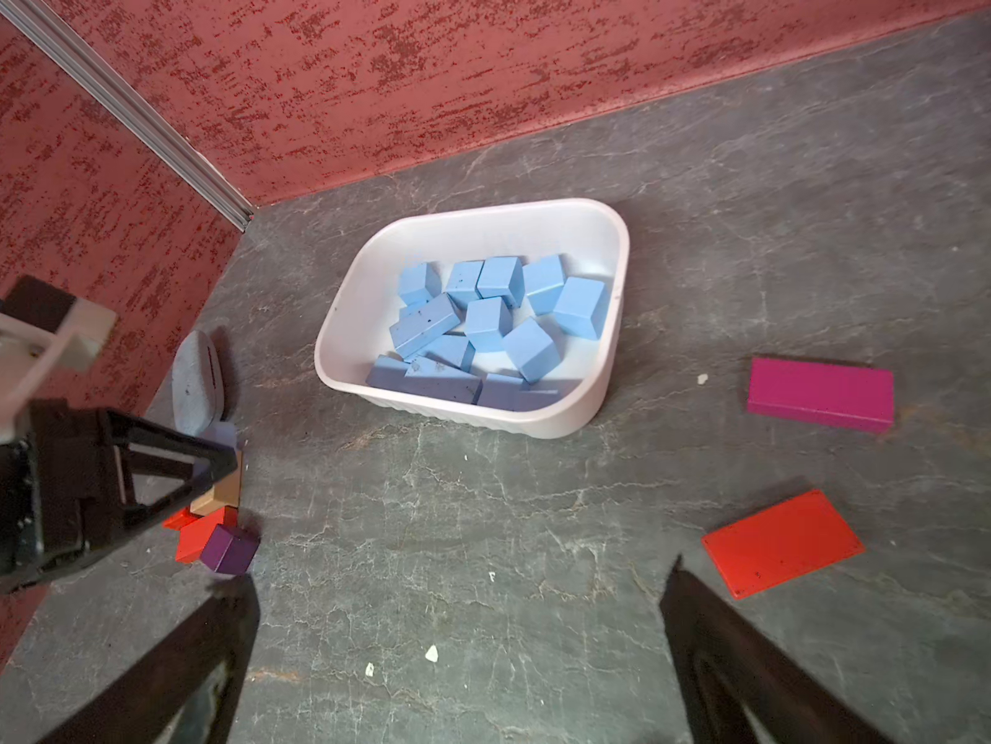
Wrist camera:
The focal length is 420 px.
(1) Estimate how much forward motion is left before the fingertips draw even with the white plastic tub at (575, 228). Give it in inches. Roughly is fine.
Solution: Something like 10 in.
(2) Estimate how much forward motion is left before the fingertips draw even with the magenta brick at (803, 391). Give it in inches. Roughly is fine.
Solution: Something like 5 in.
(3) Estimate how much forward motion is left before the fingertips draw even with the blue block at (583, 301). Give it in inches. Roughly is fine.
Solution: Something like 9 in.
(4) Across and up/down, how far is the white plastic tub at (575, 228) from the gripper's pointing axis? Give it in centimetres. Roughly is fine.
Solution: It's 9 cm to the right and 3 cm up in the gripper's frame.
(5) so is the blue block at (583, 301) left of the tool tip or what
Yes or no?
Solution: no
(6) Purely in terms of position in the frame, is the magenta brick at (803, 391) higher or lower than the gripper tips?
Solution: The magenta brick at (803, 391) is higher in the frame.
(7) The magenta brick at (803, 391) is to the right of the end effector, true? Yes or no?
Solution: yes
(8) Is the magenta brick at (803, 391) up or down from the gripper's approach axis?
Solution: To aim directly at the magenta brick at (803, 391), the end effector must shift, in its own frame, down.
